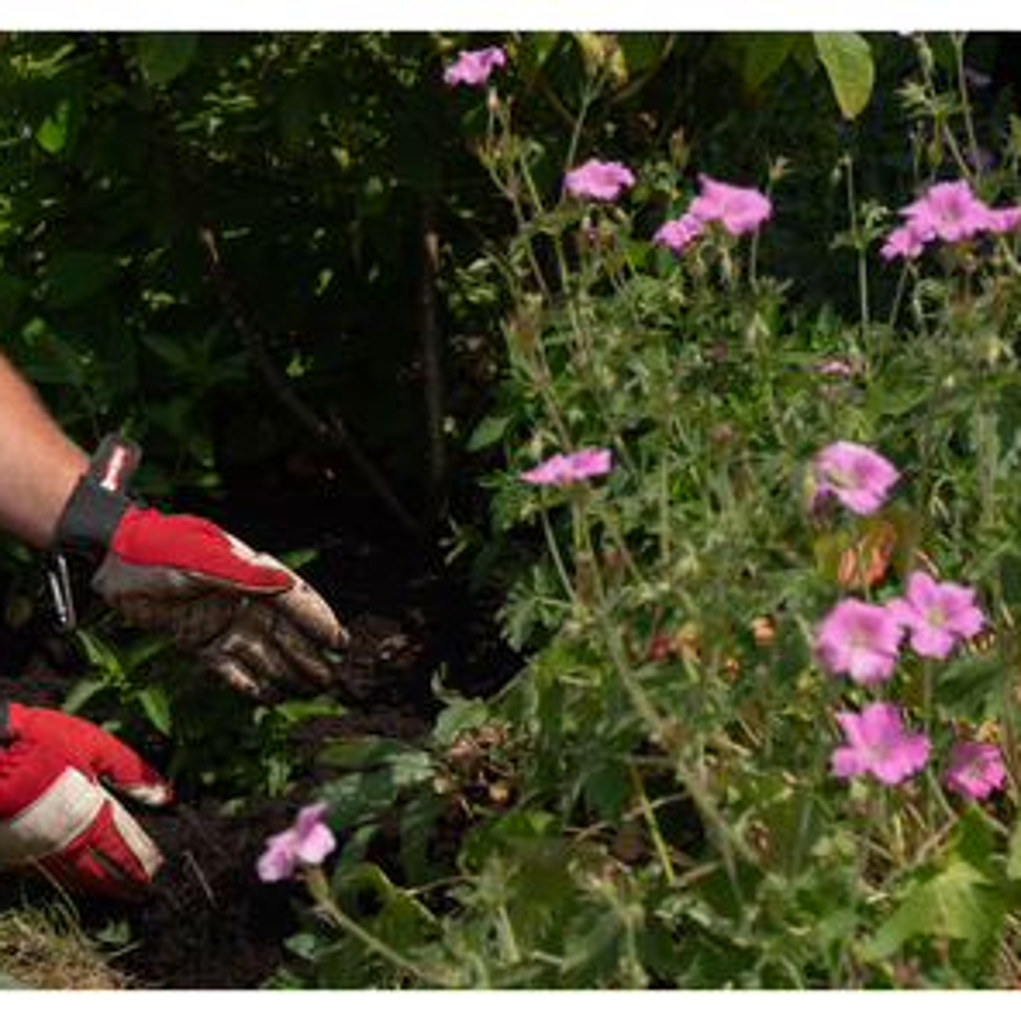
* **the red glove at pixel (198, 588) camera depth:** 132 centimetres
